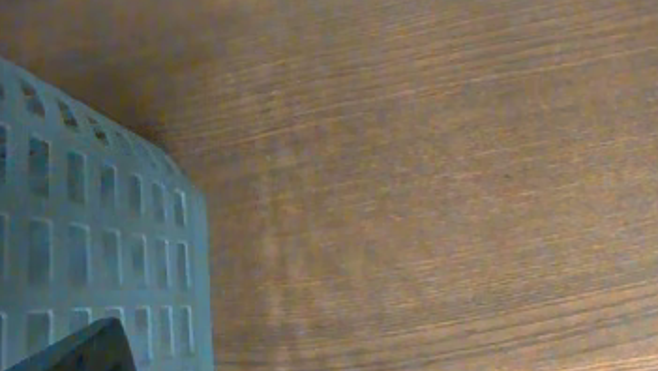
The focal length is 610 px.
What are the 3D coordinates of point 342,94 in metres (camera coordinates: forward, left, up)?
(0.416, -0.010, 0.062)

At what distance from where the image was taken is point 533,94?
14.49 inches

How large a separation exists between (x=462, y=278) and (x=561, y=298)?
0.196ft

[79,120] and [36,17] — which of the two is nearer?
[79,120]

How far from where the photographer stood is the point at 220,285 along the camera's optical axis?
424 millimetres

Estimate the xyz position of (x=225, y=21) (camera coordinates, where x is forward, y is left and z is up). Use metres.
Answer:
(0.461, 0.074, 0.122)

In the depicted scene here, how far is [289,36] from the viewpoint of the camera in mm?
439

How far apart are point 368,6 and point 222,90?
12.1cm

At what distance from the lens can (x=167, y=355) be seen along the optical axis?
0.351 m

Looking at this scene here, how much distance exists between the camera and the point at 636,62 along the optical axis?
1.139 ft

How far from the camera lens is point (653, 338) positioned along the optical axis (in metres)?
0.321

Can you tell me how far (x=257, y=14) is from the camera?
452mm

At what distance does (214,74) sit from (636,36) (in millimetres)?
293

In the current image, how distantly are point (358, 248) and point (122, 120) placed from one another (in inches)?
8.20

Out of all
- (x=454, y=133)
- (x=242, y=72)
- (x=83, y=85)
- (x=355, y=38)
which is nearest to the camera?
(x=454, y=133)

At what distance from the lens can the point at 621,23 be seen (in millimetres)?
354

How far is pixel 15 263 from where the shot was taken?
0.252 m

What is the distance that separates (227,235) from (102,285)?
13.4cm

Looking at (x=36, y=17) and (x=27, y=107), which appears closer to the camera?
(x=27, y=107)

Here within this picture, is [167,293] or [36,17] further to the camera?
[36,17]

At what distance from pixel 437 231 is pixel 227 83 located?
187 mm

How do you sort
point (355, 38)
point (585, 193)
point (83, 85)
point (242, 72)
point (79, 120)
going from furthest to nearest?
1. point (83, 85)
2. point (242, 72)
3. point (355, 38)
4. point (585, 193)
5. point (79, 120)

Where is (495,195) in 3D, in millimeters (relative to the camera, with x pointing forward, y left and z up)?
(367, -103, -7)
